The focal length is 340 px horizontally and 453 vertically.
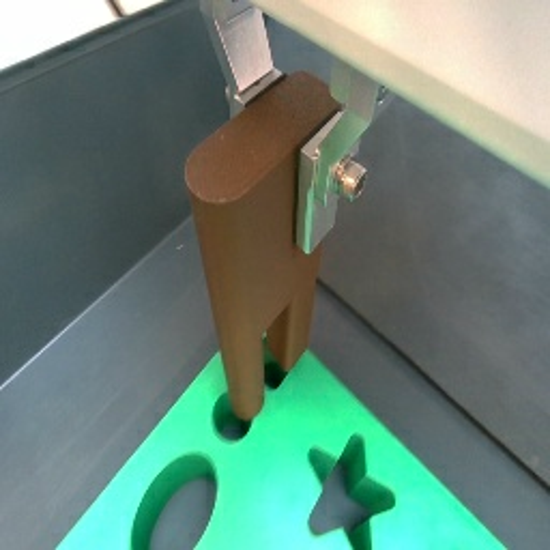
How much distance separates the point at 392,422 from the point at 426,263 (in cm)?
10.7

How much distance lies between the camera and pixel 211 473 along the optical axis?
22.4cm

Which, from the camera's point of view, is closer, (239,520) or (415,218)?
(239,520)

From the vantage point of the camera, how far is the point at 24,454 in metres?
0.25

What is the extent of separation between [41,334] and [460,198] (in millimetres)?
363

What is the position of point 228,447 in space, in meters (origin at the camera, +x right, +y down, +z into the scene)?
(-0.025, 0.083, 0.212)

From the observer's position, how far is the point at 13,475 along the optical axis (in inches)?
9.41

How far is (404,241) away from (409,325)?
5.7 cm

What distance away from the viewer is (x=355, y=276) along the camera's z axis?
320mm

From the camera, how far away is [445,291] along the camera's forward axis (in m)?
0.28

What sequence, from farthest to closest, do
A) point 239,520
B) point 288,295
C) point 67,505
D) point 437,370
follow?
point 437,370 > point 67,505 > point 239,520 > point 288,295

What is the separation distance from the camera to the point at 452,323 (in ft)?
0.93

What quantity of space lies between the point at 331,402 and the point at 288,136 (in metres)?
0.16

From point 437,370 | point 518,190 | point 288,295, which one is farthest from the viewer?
point 437,370

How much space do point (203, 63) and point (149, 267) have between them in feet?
0.52

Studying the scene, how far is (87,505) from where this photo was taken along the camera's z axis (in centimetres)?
23.4

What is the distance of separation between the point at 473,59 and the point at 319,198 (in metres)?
0.06

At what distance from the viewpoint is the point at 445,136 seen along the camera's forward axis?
0.28 meters

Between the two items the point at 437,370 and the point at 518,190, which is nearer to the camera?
the point at 518,190

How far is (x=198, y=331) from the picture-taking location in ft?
1.00

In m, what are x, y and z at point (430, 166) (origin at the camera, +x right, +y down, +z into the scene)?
(0.139, -0.070, 0.287)

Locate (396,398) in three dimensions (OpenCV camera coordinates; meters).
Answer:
(0.111, 0.081, 0.291)

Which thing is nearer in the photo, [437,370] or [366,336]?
[437,370]
